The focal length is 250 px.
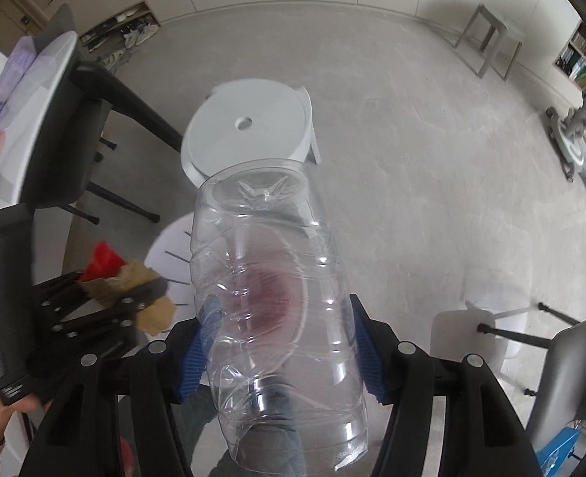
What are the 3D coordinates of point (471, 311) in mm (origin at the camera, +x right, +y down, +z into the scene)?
(673, 272, 727)

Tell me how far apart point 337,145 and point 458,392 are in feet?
3.07

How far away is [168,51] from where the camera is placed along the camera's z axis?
3.842 ft

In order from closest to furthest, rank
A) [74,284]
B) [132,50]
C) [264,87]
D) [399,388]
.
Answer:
[399,388] → [74,284] → [264,87] → [132,50]

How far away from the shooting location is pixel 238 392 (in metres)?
0.08

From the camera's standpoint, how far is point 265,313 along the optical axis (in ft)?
0.30

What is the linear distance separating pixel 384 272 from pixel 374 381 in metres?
0.77

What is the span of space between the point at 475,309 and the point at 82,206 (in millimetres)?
1935

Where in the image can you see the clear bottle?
(274, 294)

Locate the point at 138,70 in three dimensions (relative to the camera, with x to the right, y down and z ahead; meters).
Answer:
(-1.059, -1.177, 1.177)

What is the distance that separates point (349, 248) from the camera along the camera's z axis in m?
0.82

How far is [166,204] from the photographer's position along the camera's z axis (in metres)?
0.93

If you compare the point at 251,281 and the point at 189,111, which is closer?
the point at 251,281

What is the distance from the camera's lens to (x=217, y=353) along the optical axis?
0.09 metres

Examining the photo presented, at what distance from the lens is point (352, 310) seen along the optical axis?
0.337 feet

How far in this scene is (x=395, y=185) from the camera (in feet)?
2.76

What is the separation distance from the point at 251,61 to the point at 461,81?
1146 millimetres
